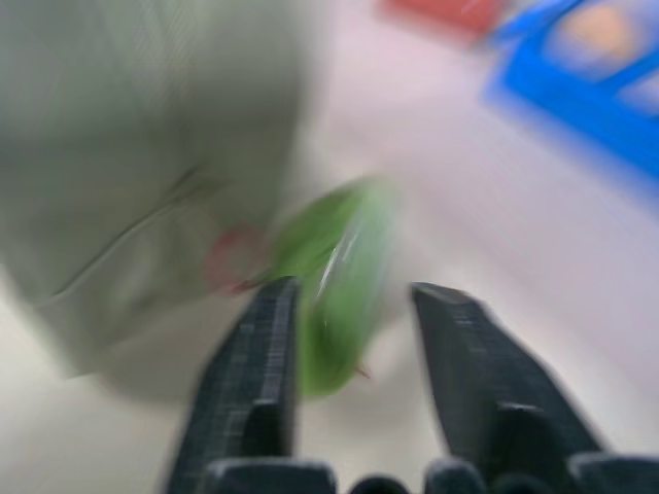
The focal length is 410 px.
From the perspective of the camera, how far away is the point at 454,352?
0.075m

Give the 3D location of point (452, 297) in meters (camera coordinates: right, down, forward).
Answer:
(0.027, 0.011, 0.087)

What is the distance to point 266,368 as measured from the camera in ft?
0.209

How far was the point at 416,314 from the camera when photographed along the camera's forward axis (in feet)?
0.325

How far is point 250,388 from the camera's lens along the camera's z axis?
2.39 inches

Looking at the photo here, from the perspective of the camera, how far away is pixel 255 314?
7.6 cm

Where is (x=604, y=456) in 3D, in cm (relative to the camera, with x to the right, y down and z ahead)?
(3.8, 2.8, 5.5)

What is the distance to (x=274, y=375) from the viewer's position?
63 millimetres

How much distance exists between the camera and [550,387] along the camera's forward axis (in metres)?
0.066

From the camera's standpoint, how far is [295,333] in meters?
0.072

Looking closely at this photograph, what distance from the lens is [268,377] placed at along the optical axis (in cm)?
6.2
